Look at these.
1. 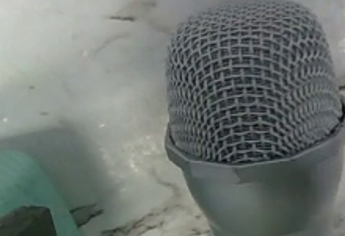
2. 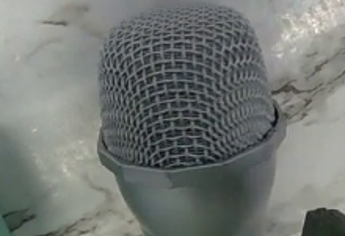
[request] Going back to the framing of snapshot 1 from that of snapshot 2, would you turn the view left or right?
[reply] left
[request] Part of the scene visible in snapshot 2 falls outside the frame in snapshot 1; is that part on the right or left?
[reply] right
